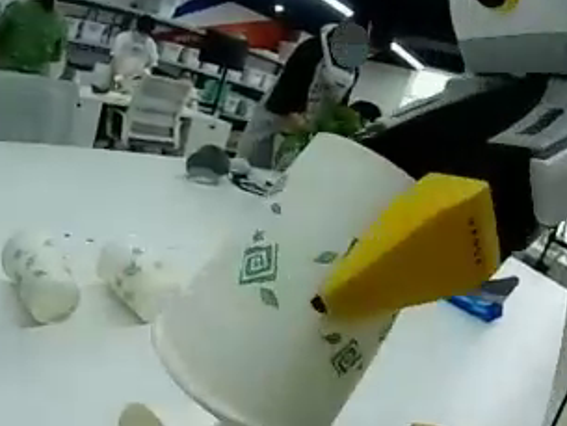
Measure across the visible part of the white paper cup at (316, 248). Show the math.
True span: about 8.6 cm
Endpoints: (221, 417), (371, 153)
Span in the image = sqrt((371 - 221)^2 + (417 - 153)^2) = 304 px
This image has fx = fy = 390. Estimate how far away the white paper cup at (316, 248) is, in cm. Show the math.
Depth = focal length * true span / span in the image = 390 * 8.6 / 304 = 11.0 cm
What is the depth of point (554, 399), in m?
2.157
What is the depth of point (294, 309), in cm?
10.2
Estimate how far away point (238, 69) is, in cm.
388.4
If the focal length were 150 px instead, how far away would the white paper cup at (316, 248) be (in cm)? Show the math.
Depth = focal length * true span / span in the image = 150 * 8.6 / 304 = 4.2 cm
